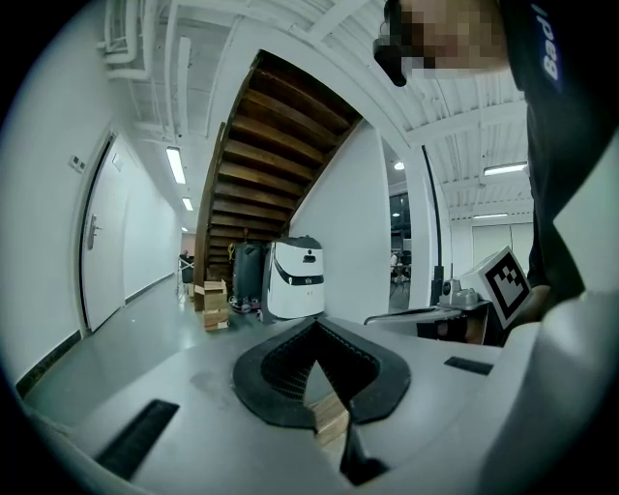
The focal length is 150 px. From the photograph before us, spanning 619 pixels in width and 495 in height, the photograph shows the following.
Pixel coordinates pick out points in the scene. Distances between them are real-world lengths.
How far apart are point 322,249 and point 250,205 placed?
1258mm

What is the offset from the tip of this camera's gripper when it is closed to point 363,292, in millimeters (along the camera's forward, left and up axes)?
(1265, -510, -408)

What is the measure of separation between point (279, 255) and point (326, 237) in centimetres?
66.6

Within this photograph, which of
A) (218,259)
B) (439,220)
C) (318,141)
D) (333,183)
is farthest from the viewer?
(218,259)

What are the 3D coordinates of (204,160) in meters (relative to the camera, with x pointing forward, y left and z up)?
(2.011, 1.899, 1.542)

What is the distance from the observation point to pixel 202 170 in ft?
7.620

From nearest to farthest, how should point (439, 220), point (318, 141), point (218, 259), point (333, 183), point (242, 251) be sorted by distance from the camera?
1. point (439, 220)
2. point (318, 141)
3. point (333, 183)
4. point (242, 251)
5. point (218, 259)

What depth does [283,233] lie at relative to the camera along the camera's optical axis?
8.708ft

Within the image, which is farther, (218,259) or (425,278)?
(218,259)

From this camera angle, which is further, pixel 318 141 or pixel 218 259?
pixel 218 259

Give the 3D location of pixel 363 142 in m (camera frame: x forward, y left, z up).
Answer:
(1.467, -0.617, 1.246)

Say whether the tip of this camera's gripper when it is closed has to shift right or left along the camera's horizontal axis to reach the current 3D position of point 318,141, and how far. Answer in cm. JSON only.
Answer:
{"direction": "right", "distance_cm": 7.8}

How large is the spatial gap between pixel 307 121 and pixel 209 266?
10.184ft

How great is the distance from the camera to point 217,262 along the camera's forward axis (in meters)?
2.710

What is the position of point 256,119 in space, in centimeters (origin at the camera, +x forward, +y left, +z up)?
(115.8, 56.2, 131.0)

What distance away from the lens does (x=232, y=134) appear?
119.4 cm

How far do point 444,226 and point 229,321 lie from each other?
4706mm

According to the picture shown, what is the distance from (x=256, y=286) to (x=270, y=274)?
726mm

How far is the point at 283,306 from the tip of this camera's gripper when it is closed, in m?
1.425

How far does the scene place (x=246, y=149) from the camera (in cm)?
134.2

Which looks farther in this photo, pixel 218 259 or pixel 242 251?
pixel 218 259

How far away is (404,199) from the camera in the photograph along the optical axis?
426.3 centimetres

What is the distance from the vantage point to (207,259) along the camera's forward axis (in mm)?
2468

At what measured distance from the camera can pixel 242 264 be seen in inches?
80.34

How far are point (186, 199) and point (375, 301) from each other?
473.5cm

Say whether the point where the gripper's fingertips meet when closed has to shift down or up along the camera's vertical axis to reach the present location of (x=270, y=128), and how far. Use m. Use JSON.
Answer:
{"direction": "up", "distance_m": 1.318}

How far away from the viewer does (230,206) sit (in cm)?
186.7
